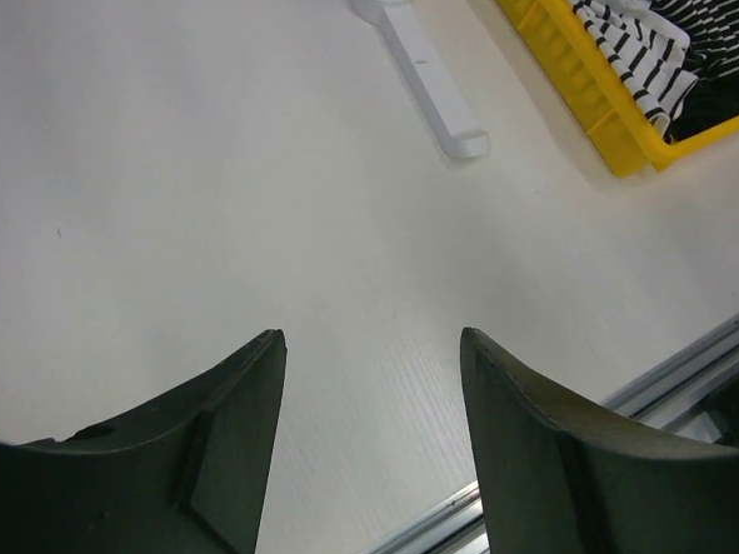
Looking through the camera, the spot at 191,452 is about 3.0 inches away.
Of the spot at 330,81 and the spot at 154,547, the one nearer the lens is the spot at 154,547.
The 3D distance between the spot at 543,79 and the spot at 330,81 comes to 8.2 inches.
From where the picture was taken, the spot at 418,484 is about 12.7 inches away.
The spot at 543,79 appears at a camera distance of 18.4 inches.
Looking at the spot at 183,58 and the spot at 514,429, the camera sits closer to the spot at 514,429.
